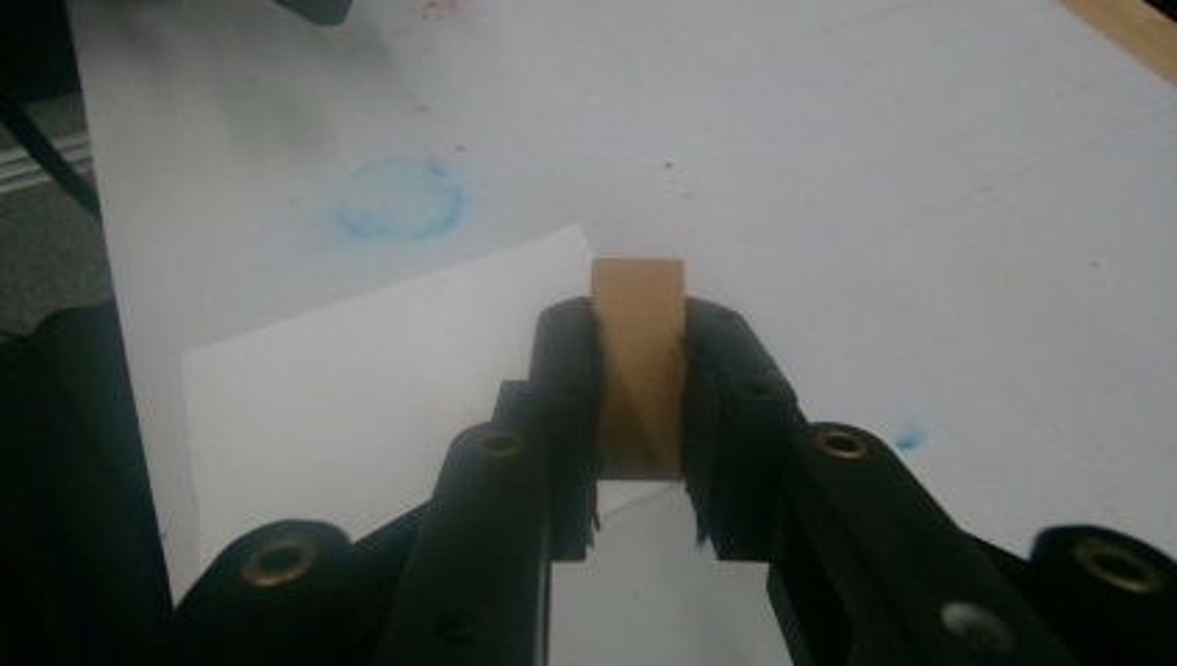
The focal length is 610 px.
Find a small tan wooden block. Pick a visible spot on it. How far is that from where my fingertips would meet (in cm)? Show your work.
Where the fingertips would meet: at (635, 367), depth ≈ 11.2 cm
Small tan wooden block: at (639, 351), depth ≈ 10.2 cm
Ahead = object depth - fingertip depth = 10.2 - 11.2 = -1.0 cm
Right of the fingertips ≈ 0.0 cm
Down from the fingertips ≈ -0.3 cm
Straight-line distance = √(ahead² + right² + down²) = √((-1.0)² + 0.0² + (-0.3)²) = 1.0 cm
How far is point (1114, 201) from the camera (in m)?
0.272
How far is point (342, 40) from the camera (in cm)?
28.8
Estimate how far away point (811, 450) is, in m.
0.071
